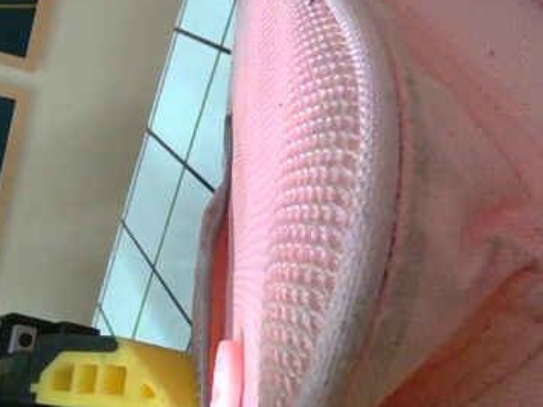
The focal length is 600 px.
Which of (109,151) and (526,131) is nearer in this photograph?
(526,131)

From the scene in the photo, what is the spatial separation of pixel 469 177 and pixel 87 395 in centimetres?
17.7

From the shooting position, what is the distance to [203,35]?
522 millimetres

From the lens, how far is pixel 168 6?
604 millimetres

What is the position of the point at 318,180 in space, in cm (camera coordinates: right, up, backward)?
(0.6, 0.3, -7.4)

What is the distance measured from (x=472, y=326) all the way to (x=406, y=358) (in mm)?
12

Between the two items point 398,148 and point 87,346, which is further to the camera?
point 87,346

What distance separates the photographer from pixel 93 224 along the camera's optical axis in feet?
2.262

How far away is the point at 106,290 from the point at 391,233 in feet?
1.989

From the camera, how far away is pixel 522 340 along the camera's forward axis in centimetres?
7.6

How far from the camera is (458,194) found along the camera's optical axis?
0.074 m

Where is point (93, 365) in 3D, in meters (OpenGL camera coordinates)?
(-0.065, -0.059, -0.216)

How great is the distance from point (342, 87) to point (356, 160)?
0.012 metres

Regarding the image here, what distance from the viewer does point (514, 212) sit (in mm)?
79

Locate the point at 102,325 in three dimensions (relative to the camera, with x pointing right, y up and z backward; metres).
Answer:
(-0.179, -0.130, -0.631)

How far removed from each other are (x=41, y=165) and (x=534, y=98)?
0.622 meters

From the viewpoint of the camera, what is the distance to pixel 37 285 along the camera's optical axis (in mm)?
693

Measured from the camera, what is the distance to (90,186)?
0.672 m

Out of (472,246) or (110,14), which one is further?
(110,14)

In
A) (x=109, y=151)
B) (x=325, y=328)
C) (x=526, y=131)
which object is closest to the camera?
(x=325, y=328)

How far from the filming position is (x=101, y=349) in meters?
0.215

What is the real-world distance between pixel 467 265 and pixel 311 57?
0.115ft

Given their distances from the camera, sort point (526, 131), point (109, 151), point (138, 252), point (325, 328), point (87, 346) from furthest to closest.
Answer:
1. point (109, 151)
2. point (138, 252)
3. point (87, 346)
4. point (526, 131)
5. point (325, 328)
